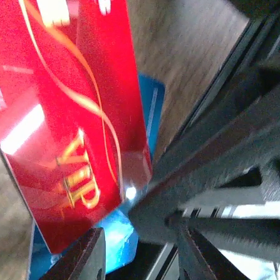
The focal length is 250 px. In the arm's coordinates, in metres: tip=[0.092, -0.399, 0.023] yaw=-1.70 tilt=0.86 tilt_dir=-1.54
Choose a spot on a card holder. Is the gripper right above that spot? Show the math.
Card holder: at (120, 240)
Where the gripper would land: (114, 226)
Error right in the picture ≈ 0.003 m
Error up in the picture ≈ -0.009 m
Picture right, in the arm's axes = (cos(yaw), sin(yaw)) = (cos(-1.70), sin(-1.70)) = (-0.129, -0.992)
Picture up, in the arm's axes = (-sin(yaw), cos(yaw)) = (0.992, -0.129)
Move = error right · picture right + error up · picture up = 0.003 · (-0.129, -0.992) + (-0.009) · (0.992, -0.129) = (-0.009, -0.002) m
Target = tip + move = (0.092, -0.399) + (-0.009, -0.002) = (0.083, -0.401) m
Length of the move = √((-0.009)² + (-0.002)²) = 0.009 m
Lined up (within 0.02 m)? 0.009 < 0.02, so yes
